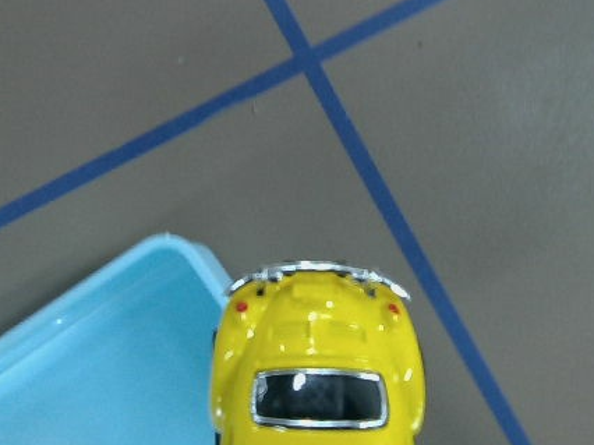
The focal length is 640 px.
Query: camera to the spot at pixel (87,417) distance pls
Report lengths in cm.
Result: Estimated at 33.9 cm.
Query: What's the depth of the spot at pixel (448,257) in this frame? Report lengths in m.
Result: Depth: 0.349 m.
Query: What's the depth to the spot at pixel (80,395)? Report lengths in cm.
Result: I'd say 33.8 cm.
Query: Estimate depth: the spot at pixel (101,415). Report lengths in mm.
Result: About 340 mm from the camera.
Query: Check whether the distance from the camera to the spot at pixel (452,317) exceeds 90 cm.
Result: no
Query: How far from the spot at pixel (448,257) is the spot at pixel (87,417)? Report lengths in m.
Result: That's roughly 0.210 m.
